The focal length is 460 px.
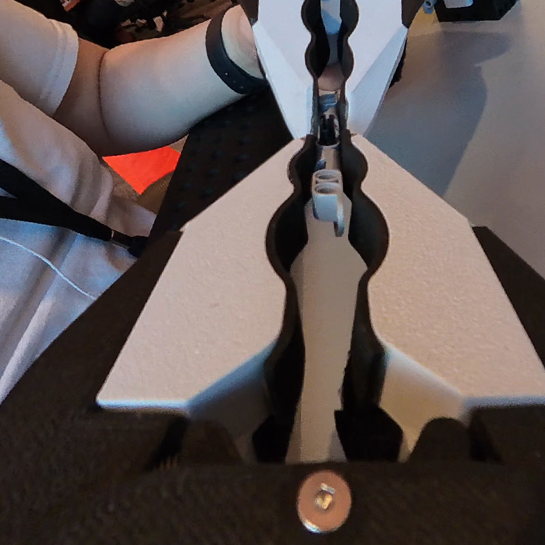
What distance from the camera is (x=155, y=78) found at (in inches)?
14.39

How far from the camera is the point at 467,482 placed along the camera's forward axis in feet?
0.180

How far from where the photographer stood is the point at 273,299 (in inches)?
3.24

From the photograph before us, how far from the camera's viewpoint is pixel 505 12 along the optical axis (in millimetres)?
287

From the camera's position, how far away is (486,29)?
29.0 cm

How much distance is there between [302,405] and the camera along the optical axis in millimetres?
197

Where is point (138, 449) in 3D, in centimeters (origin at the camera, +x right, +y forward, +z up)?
(-1.6, 6.7, -2.1)

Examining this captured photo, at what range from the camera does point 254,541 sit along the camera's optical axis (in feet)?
0.179

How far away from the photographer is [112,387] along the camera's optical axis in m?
0.074

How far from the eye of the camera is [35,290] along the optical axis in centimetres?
27.9
